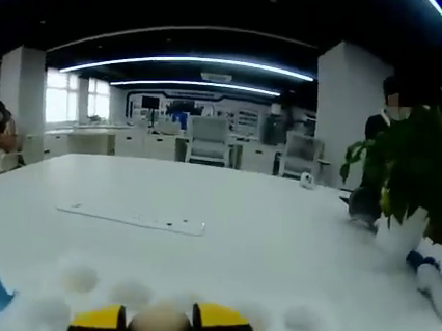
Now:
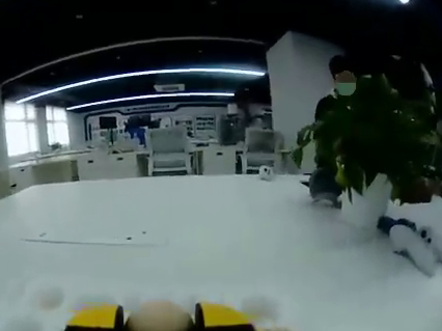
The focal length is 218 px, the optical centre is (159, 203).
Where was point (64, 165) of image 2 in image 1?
[101, 138]
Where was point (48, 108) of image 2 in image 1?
[91, 80]
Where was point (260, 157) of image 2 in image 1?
[299, 163]
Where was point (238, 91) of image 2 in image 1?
[283, 92]
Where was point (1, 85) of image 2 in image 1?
[45, 52]
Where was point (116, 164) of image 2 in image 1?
[155, 145]
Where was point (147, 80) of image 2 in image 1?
[195, 66]
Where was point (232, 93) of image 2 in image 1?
[278, 93]
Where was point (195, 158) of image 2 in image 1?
[234, 152]
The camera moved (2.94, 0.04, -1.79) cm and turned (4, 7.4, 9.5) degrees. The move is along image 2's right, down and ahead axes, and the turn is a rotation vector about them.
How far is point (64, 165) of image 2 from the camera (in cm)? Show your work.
In image 1: (101, 138)
Lens distortion: too large to triangulate
Depth by eye ≈ 343.8 cm
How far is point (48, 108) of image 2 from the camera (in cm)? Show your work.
In image 1: (91, 80)
Lens distortion: too large to triangulate
Depth by eye ≈ 525.0 cm
